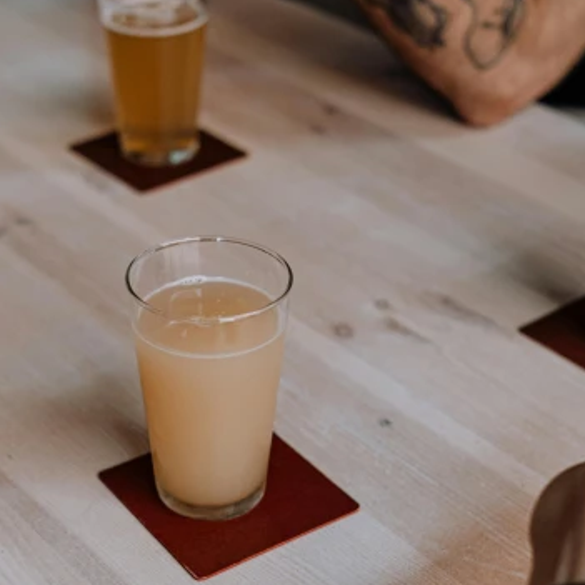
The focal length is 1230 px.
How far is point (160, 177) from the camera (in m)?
1.391
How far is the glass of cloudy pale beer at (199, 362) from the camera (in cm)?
86.9
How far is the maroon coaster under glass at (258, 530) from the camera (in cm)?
89.6
